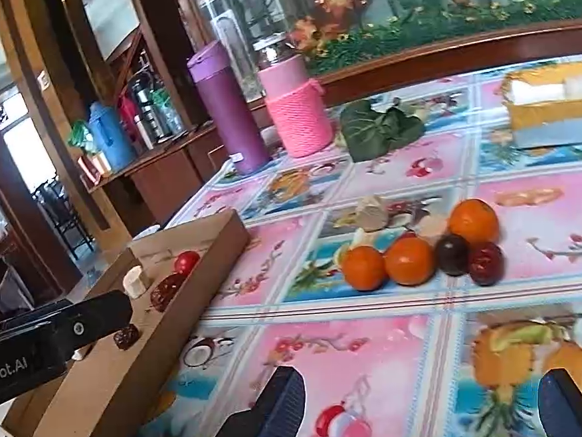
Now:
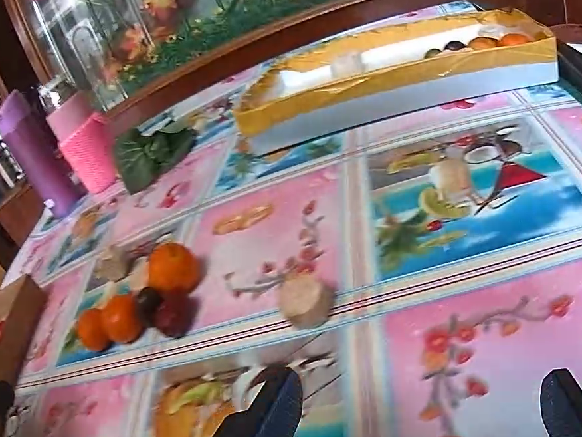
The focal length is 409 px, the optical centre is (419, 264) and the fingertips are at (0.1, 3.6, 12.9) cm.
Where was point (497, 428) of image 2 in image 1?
out of view
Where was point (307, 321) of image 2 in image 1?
out of view
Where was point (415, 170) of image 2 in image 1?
out of view
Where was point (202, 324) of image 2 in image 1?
[515, 276]
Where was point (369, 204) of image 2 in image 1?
out of view
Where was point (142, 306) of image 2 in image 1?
[449, 252]
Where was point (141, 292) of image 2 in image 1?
[443, 239]
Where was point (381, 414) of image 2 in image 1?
out of view
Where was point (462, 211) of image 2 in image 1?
out of view
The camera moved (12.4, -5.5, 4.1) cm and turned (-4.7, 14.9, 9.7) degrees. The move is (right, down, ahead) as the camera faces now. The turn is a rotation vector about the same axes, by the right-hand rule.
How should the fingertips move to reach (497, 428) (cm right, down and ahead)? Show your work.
In image 1: out of view, so can't triangulate
Depth by eye ≈ 14.4 cm
Right of the camera ≈ 2.9 cm
Down from the camera ≈ 6.2 cm
From the fingertips = (right, down, depth) − fingertips = (2.9, 6.2, 14.4) − (0.1, 3.6, 12.9) = (2.8, 2.6, 1.5) cm
Would closing now pinch that exact spot? no
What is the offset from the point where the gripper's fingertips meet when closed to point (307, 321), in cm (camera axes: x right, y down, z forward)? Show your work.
In image 1: out of view, so can't triangulate
Depth by eye ≈ 19.3 cm
Right of the camera ≈ -5.5 cm
Down from the camera ≈ 2.8 cm
From the fingertips = (right, down, depth) − fingertips = (-5.5, 2.8, 19.3) − (0.1, 3.6, 12.9) = (-5.6, -0.8, 6.4) cm
Would closing now pinch that exact spot? no
